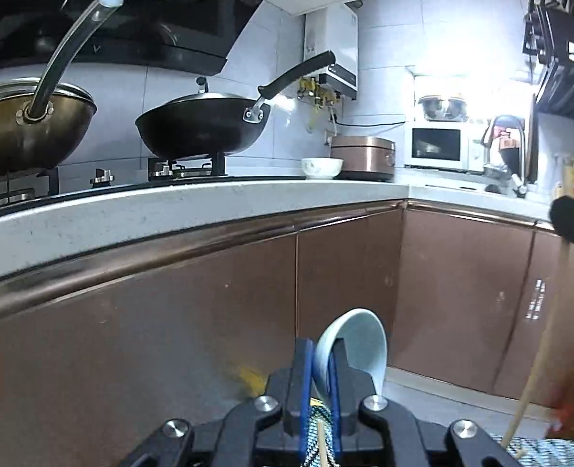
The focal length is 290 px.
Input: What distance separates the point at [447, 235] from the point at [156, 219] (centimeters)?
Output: 86.5 centimetres
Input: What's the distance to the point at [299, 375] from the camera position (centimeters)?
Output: 8.9 centimetres
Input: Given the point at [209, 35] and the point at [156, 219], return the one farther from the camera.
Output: the point at [209, 35]
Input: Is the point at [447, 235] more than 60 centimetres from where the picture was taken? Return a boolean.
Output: true
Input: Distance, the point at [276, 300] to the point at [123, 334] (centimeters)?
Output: 24.9 centimetres
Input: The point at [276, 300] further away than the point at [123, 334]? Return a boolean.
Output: true
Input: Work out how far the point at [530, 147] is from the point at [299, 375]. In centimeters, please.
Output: 149.6 centimetres
